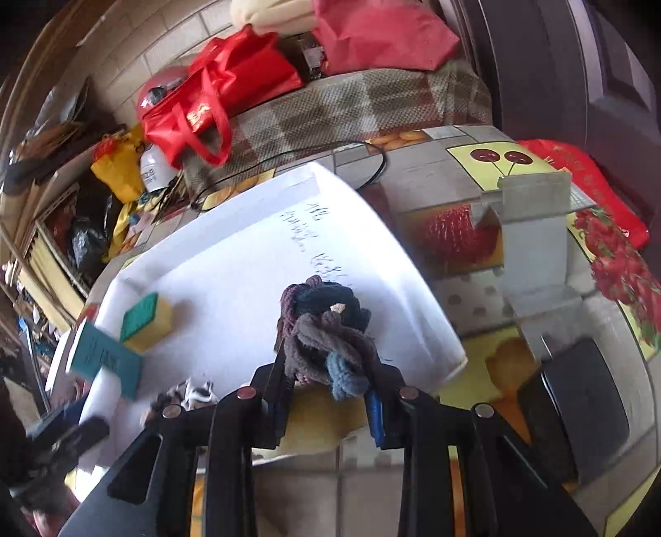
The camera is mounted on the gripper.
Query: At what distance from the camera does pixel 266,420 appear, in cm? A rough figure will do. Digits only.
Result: 7
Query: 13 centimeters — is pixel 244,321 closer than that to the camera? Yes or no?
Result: no
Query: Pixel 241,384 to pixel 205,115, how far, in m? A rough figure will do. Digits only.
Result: 0.53
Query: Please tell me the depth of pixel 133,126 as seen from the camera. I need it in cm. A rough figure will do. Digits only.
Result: 67
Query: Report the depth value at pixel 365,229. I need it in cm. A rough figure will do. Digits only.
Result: 18
